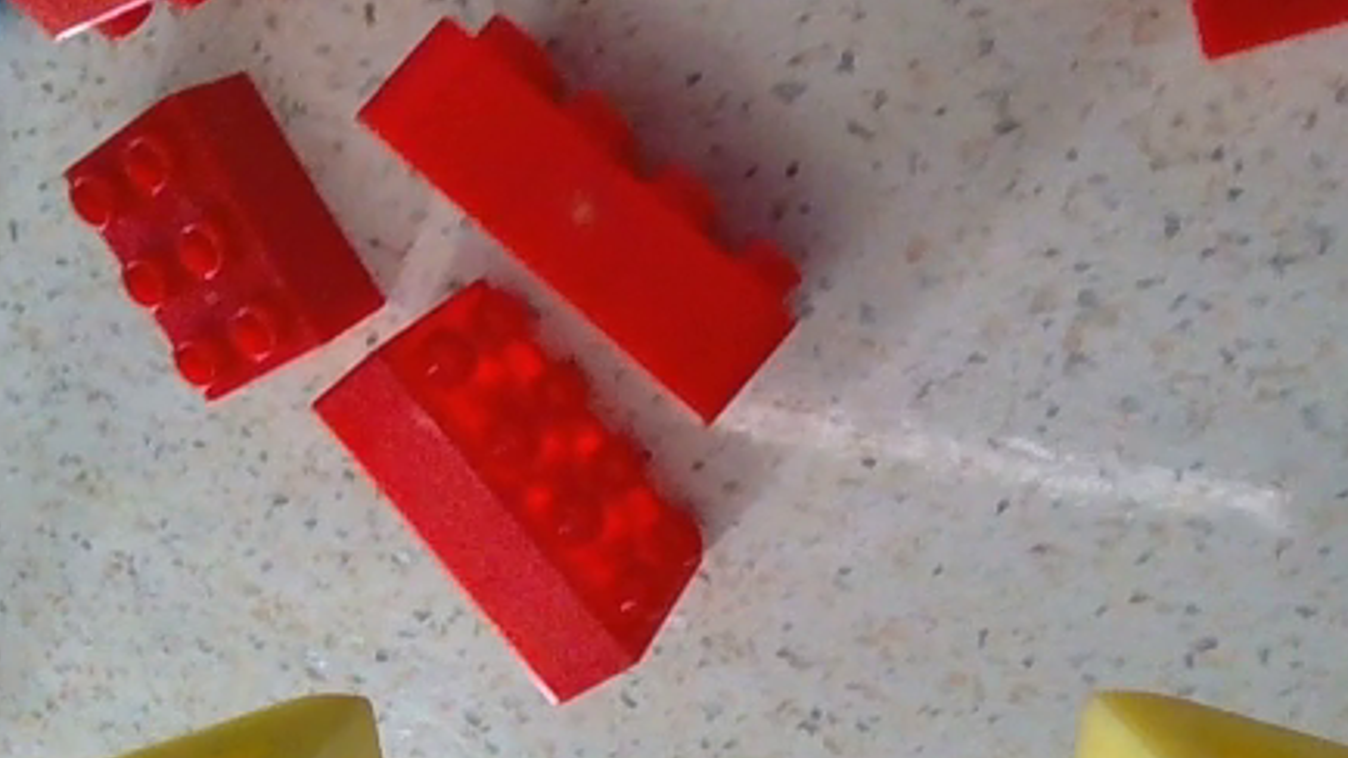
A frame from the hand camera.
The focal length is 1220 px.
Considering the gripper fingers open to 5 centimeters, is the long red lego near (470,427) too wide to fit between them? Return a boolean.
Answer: False
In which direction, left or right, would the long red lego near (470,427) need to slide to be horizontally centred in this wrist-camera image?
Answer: right
